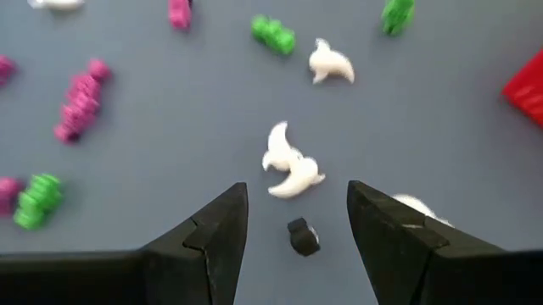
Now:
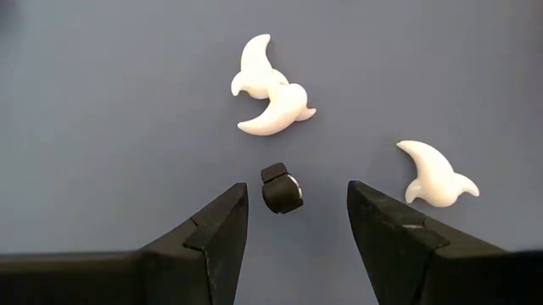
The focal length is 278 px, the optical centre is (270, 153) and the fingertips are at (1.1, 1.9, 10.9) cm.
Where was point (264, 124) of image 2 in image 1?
[286, 188]
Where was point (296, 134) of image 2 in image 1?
[312, 195]
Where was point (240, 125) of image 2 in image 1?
[269, 190]
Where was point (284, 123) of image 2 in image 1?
[302, 186]
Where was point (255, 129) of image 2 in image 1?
[280, 192]
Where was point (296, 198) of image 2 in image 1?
[314, 244]
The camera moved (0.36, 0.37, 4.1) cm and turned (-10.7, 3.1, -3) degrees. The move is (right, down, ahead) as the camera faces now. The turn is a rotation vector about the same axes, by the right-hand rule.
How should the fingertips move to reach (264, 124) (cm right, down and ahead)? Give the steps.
Same point in image 1: (286, 188)
Lens distortion: small, but the shift is too small to rely on once the turn is undone
Depth by eye ~ 12.0 cm
Right of the camera = (x - centre x) * depth / focal length = (264 - 270) * 12.0 / 278 = -0.3 cm
Down from the camera = (y - centre y) * depth / focal length = (124 - 153) * 12.0 / 278 = -1.3 cm
Offset = (right, down, depth) - fingertips = (-0.3, -1.3, 12.0) - (1.1, 1.9, 10.9) = (-1.4, -3.2, 1.1) cm
Between the fingers? no
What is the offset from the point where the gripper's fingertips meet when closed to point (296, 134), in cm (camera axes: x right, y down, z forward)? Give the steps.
Same point in image 1: (312, 195)
Lens distortion: small, but the shift is too small to rely on once the turn is undone
Depth by eye ~ 12.7 cm
Right of the camera = (x - centre x) * depth / focal length = (296 - 270) * 12.7 / 278 = 1.2 cm
Down from the camera = (y - centre y) * depth / focal length = (134 - 153) * 12.7 / 278 = -0.9 cm
Offset = (right, down, depth) - fingertips = (1.2, -0.9, 12.7) - (1.1, 1.9, 10.9) = (0.1, -2.8, 1.8) cm
Between the fingers? no
